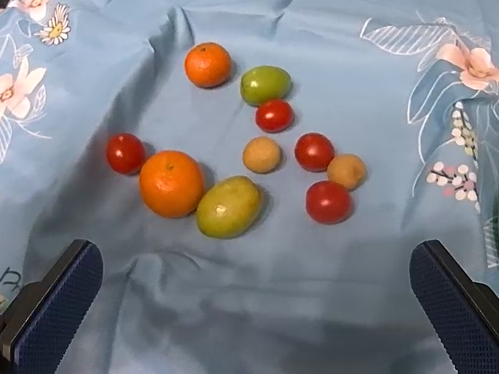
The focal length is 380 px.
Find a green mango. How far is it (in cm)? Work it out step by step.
Location: (228, 208)
Endpoints: (204, 234), (254, 184)
Size in pixels = √((254 - 204)² + (234 - 184)²) = 71 px
Real size ≈ 4.5 cm
Distance = focal length × real size / size in pixels = 380 × 4.5 / 71 = 24.1 cm
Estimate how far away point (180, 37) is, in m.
0.371
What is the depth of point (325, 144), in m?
0.268
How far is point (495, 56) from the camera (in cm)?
34.7
